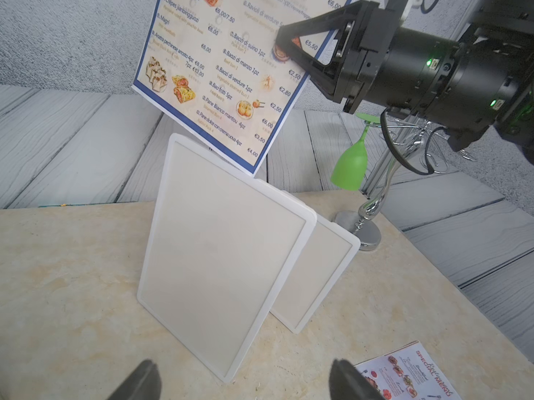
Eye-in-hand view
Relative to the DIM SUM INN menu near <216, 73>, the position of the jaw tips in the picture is lower.
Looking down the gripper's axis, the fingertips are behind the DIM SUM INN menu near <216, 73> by 24.8cm.
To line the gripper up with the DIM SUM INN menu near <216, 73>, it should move 2.4cm left and 11.2cm up.
